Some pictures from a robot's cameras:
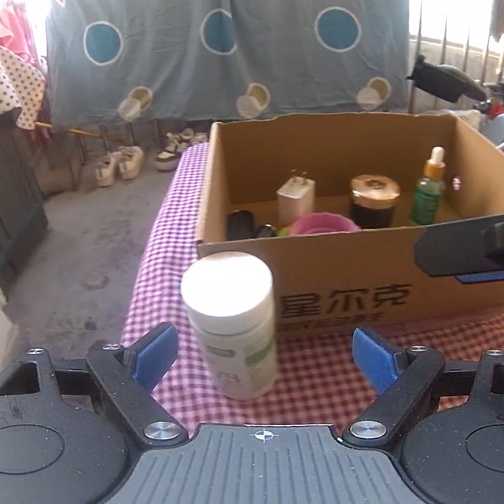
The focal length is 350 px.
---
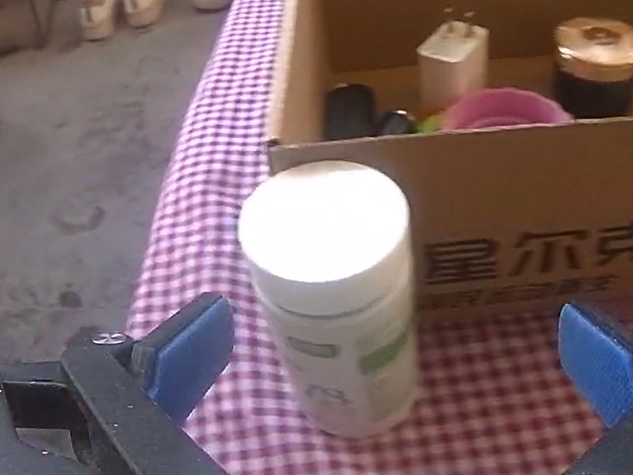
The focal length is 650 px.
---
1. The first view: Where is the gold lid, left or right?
Right
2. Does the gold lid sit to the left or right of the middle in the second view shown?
Right
